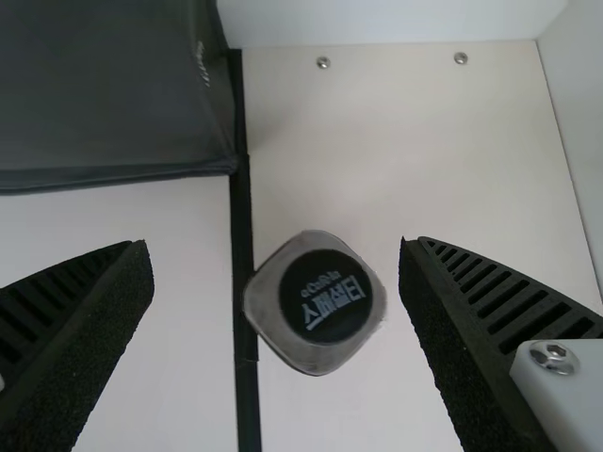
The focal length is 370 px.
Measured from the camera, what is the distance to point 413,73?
36.6 centimetres

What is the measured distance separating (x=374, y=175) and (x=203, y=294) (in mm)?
183

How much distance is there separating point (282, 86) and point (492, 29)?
0.716 feet

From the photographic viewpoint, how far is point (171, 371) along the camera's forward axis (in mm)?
291

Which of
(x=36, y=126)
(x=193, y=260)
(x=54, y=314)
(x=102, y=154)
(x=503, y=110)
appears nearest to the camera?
(x=54, y=314)

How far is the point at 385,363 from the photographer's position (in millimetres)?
301

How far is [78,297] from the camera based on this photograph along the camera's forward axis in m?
0.09

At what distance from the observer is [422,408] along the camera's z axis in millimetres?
294

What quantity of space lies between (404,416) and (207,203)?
23.9cm

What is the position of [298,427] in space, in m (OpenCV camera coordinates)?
(-0.003, 0.158, 0.286)

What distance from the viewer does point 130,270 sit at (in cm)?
10.2

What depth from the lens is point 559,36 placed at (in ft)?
1.16

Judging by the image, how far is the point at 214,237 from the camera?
31.8cm

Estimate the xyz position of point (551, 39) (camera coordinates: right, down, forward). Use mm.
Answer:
(246, -185, 362)

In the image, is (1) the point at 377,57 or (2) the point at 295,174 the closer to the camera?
(2) the point at 295,174

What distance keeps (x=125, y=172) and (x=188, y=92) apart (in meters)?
0.13

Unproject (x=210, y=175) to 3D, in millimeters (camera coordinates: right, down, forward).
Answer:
(-81, -44, 329)

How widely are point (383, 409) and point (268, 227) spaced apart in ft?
0.57

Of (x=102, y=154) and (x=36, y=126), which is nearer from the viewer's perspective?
(x=36, y=126)

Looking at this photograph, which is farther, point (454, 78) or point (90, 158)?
point (454, 78)

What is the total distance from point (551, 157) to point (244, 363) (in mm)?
340

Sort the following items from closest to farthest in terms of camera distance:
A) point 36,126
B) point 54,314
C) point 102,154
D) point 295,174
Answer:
point 54,314, point 36,126, point 102,154, point 295,174

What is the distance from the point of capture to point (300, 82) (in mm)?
358
